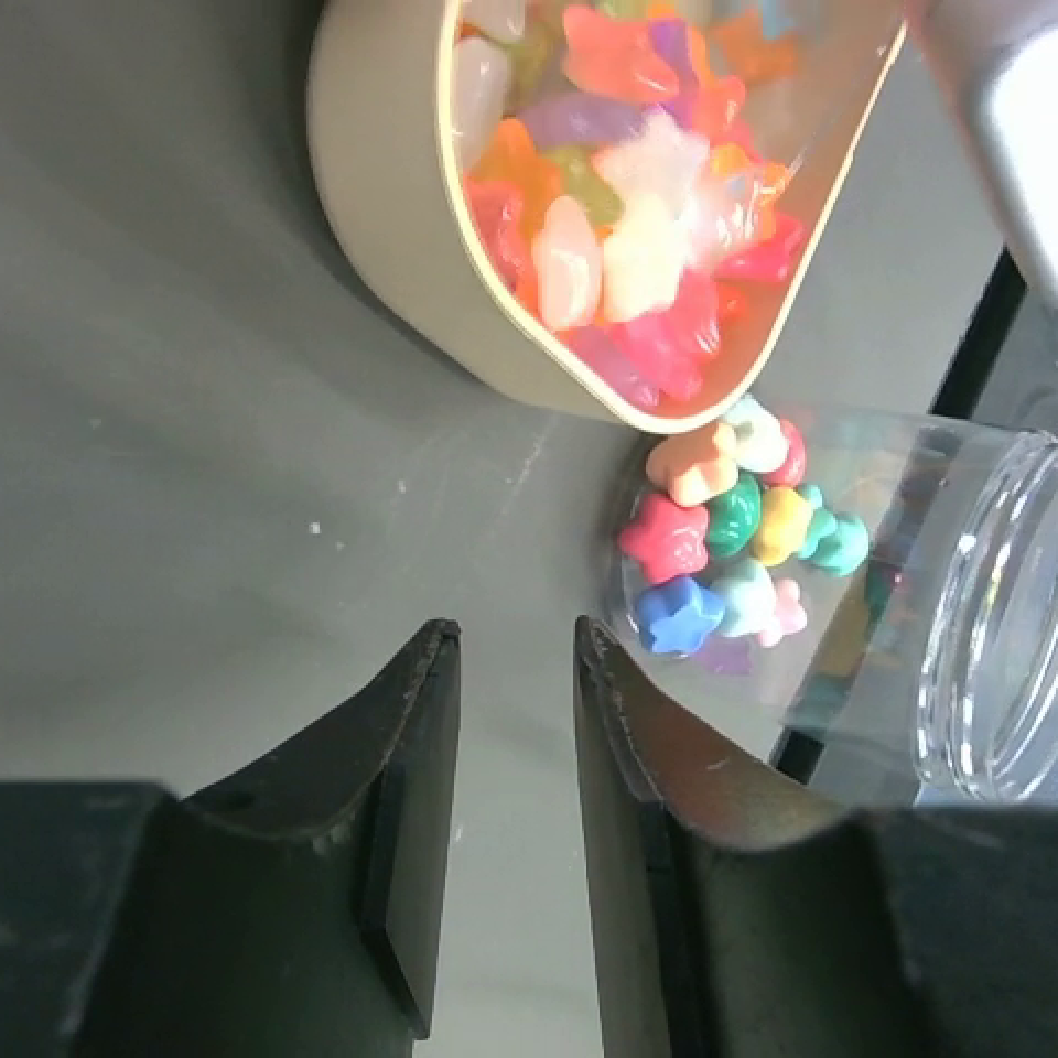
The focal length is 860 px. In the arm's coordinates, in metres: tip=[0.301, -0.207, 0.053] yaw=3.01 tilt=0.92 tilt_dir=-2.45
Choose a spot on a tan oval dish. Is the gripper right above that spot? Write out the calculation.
Tan oval dish: at (382, 54)
Where the gripper would land: (380, 585)
Gap right in the picture ≈ -0.017 m
Gap up in the picture ≈ 0.092 m
Picture right, in the arm's axes = (cos(yaw), sin(yaw)) = (cos(3.01), sin(3.01)) = (-0.991, 0.131)
Picture up, in the arm's axes = (-sin(yaw), cos(yaw)) = (-0.131, -0.991)
Move = gap right · picture right + gap up · picture up = -0.017 · (-0.991, 0.131) + 0.092 · (-0.131, -0.991) = (0.005, -0.093) m
Target = tip + move = (0.301, -0.207) + (0.005, -0.093) = (0.306, -0.300) m
Length of the move = √(0.005² + (-0.093)²) = 0.093 m
Lined up (within 0.02 m)? 0.093 ≥ 0.02, so no
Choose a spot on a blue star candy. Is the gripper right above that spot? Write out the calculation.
Blue star candy: at (677, 616)
Where the gripper would land: (380, 585)
Gap right in the picture ≈ 0.078 m
Gap up in the picture ≈ -0.021 m
Picture right, in the arm's axes = (cos(yaw), sin(yaw)) = (cos(3.01), sin(3.01)) = (-0.991, 0.131)
Picture up, in the arm's axes = (-sin(yaw), cos(yaw)) = (-0.131, -0.991)
Move = gap right · picture right + gap up · picture up = 0.078 · (-0.991, 0.131) + (-0.021) · (-0.131, -0.991) = (-0.075, 0.031) m
Target = tip + move = (0.301, -0.207) + (-0.075, 0.031) = (0.226, -0.176) m
Length of the move = √((-0.075)² + 0.031²) = 0.081 m
Lined up (within 0.02 m)? 0.081 ≥ 0.02, so no
